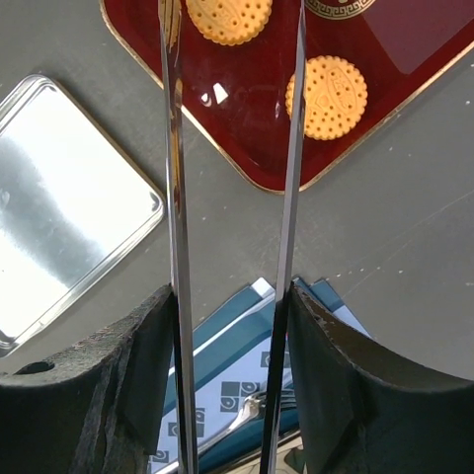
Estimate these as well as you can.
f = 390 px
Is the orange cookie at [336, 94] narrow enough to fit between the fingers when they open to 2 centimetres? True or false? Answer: False
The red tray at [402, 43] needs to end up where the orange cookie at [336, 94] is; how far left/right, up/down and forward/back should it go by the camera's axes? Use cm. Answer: Left 4.0 centimetres / down 3.0 centimetres / back 0.0 centimetres
